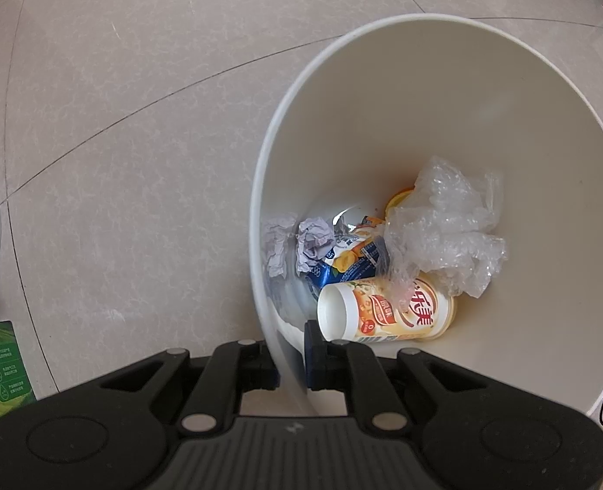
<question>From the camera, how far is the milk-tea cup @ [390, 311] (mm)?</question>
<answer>259mm</answer>
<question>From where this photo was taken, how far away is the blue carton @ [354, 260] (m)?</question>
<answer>0.308m</answer>
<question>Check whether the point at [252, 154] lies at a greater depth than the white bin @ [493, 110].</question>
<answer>yes</answer>
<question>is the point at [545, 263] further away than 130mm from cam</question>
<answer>yes</answer>
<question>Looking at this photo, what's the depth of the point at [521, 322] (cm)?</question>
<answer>21.1cm</answer>
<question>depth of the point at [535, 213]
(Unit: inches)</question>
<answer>8.1in</answer>
